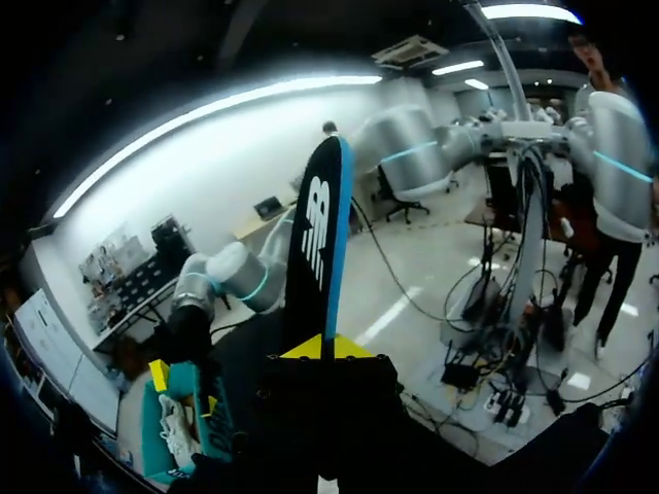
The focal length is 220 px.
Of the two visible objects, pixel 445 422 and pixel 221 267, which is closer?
pixel 221 267

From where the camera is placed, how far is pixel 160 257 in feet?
6.555

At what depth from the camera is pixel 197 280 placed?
0.386 meters

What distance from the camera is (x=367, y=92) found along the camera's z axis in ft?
11.341

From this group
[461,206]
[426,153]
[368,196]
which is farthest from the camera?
[368,196]

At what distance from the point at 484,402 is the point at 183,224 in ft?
11.114

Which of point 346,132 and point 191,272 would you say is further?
point 346,132

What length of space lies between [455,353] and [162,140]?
3764 mm

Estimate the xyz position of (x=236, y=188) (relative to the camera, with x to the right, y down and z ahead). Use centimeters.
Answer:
(-129.8, -88.5, 270.0)

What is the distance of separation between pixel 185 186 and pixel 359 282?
8.219 feet

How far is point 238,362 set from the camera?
2.216 ft

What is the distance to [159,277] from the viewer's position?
2.019m

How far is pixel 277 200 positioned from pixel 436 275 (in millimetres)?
2223

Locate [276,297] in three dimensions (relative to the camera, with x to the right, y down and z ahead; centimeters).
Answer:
(-11.8, 9.8, 45.7)

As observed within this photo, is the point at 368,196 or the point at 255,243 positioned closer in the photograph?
the point at 255,243

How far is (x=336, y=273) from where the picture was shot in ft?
0.363

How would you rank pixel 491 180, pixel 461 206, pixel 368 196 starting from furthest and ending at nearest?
pixel 368 196
pixel 461 206
pixel 491 180

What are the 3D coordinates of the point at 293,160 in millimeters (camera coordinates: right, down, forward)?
(-560, -1418, 3063)

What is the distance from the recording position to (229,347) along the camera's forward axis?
30.06 inches

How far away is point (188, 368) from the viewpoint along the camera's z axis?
0.555 meters

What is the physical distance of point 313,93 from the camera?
2.954 meters

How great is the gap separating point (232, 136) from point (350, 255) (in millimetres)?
2343

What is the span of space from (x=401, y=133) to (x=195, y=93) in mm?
3130
